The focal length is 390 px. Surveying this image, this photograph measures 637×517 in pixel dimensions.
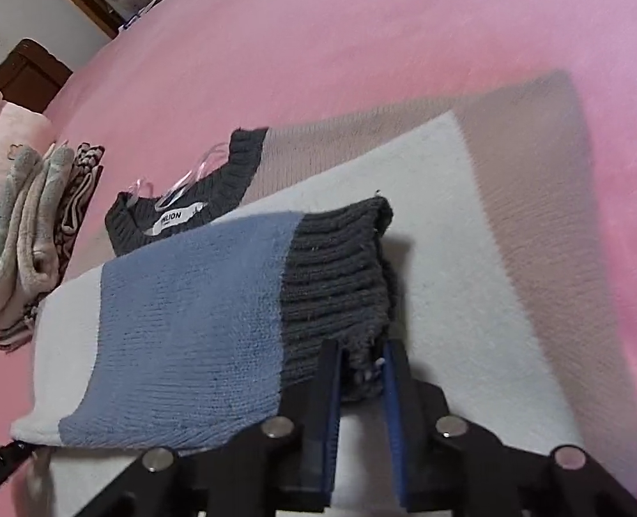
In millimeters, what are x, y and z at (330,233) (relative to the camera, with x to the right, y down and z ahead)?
(4, -10, 149)

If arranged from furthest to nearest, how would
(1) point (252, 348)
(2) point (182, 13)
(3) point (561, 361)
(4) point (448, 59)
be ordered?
(2) point (182, 13) → (4) point (448, 59) → (1) point (252, 348) → (3) point (561, 361)

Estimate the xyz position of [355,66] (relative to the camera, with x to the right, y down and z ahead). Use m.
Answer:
(0.022, -0.127, 0.235)

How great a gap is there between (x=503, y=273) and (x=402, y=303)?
0.127 feet

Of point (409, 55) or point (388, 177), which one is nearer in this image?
point (388, 177)

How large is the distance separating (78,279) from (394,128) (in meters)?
0.278

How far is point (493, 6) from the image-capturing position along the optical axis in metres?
0.192

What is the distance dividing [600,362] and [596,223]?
48 millimetres

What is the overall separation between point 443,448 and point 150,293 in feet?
0.598

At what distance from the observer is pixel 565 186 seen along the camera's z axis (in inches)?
4.70

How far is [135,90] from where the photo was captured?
0.588 meters

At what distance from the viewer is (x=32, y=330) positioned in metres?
0.365

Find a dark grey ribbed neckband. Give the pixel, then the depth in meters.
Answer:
(182, 205), 0.267 meters

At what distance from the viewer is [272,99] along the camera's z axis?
0.273 m

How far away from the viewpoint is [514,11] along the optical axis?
0.180 m

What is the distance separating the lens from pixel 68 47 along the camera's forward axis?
165.2 cm

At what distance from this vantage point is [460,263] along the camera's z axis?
134 millimetres

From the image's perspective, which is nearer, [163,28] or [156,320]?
[156,320]
